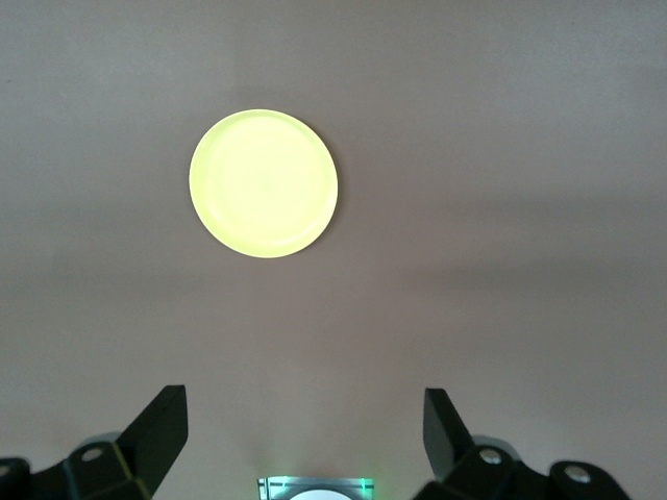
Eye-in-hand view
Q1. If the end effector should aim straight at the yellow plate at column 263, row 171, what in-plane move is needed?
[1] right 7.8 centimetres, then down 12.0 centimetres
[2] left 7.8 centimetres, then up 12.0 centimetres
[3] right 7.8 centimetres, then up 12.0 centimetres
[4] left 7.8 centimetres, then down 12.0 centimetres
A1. 2

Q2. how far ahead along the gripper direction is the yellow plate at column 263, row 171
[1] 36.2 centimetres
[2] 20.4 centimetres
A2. 1

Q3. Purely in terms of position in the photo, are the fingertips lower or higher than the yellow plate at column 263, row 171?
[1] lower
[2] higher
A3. 1

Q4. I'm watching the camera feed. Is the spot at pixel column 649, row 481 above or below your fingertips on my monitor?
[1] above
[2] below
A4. 2

